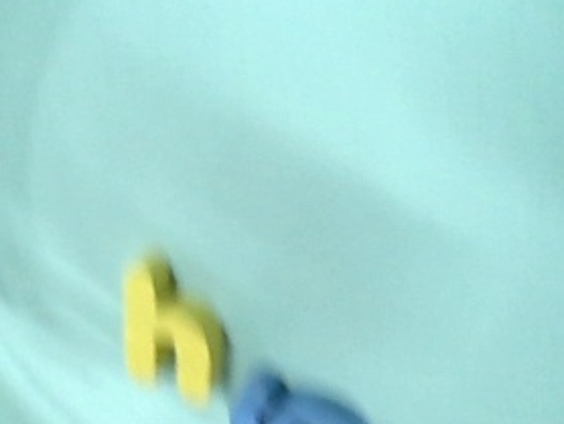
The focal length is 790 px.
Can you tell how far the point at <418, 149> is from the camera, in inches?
5.9
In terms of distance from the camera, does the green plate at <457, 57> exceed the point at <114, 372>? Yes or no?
No.
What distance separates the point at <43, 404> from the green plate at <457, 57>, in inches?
5.5
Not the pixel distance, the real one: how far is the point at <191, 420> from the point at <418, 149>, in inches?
3.7
